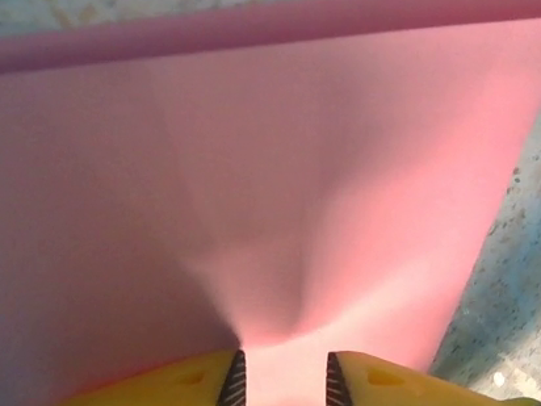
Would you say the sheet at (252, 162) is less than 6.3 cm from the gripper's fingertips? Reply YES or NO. YES
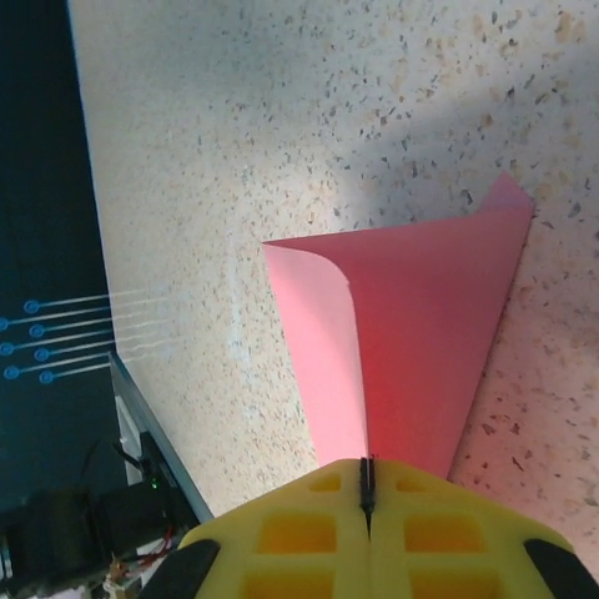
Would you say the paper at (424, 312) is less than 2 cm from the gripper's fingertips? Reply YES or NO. NO
